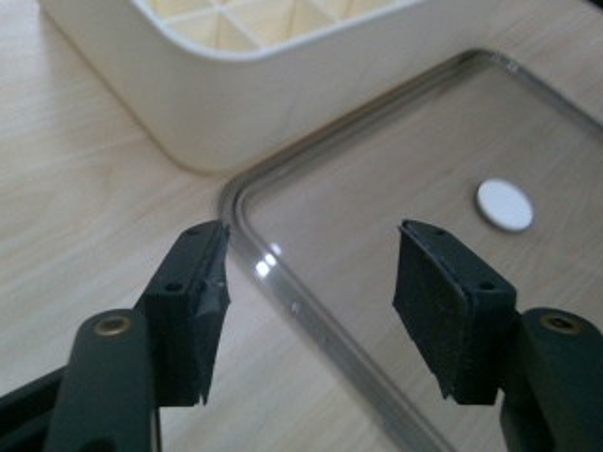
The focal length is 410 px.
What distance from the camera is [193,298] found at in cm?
7.1

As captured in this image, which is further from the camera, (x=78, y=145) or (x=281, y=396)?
(x=78, y=145)

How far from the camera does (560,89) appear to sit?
360 mm

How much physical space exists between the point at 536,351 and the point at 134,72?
0.187 metres

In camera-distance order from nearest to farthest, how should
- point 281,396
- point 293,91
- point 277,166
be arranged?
point 281,396 < point 293,91 < point 277,166

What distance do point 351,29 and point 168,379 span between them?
16.6 cm

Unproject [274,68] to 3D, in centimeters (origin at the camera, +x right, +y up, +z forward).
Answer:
(-1.1, 6.3, 16.4)

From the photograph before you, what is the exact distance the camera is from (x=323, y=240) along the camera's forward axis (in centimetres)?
21.0

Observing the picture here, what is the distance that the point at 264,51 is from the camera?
15.2 cm

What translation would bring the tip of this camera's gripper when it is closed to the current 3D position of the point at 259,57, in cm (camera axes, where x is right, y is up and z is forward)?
(-1.8, 7.0, 3.7)

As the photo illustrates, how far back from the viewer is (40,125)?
198 mm

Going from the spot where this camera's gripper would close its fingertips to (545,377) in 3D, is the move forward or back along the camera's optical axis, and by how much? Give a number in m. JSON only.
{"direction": "back", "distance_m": 0.053}

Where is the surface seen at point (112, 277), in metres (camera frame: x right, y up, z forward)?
(-0.081, -0.022, 0.170)

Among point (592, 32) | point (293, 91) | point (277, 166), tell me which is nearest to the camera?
point (293, 91)

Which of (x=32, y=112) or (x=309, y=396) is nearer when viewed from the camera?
(x=309, y=396)

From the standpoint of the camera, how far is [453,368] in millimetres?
78

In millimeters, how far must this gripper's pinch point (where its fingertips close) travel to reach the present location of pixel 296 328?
77

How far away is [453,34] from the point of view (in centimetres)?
29.1

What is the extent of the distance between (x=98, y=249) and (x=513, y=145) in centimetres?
27.6

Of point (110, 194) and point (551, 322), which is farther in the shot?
point (110, 194)

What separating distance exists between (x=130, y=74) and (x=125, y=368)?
0.169 metres

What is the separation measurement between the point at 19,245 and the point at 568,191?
12.75 inches

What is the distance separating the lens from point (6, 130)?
191mm

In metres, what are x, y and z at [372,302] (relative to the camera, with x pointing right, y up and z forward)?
(0.034, -0.037, 0.199)

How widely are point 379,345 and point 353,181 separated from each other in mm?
93

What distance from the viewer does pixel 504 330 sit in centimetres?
7.4

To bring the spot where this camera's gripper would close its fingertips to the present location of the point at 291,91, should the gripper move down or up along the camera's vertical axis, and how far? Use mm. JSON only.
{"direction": "up", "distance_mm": 69}
